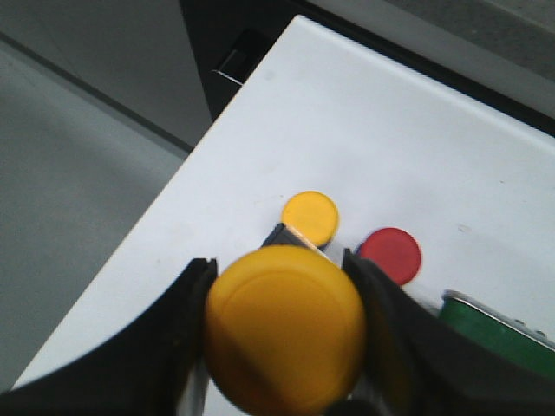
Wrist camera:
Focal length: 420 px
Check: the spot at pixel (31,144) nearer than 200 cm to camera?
Yes

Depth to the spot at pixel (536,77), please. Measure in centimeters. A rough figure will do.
Roughly 34 cm

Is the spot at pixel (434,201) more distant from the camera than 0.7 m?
No

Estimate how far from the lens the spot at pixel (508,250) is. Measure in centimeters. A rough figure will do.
Roughly 34 cm

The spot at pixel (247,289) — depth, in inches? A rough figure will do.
Roughly 4 in

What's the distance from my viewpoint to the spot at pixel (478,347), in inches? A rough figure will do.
Roughly 3 in

